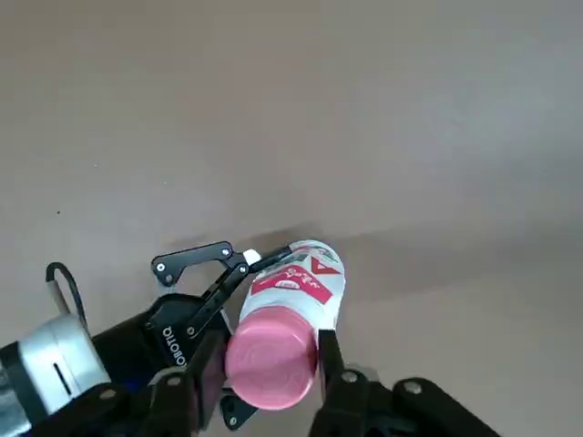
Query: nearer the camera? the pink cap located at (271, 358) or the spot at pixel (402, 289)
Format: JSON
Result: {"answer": "pink cap located at (271, 358)"}
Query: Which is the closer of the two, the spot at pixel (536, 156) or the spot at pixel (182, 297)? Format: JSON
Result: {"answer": "spot at pixel (182, 297)"}
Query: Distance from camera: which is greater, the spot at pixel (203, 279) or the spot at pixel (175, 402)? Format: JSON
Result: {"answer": "spot at pixel (203, 279)"}
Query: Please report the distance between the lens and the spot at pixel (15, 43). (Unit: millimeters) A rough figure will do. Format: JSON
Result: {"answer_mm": 369}
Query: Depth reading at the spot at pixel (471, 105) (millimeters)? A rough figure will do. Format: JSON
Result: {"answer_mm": 312}
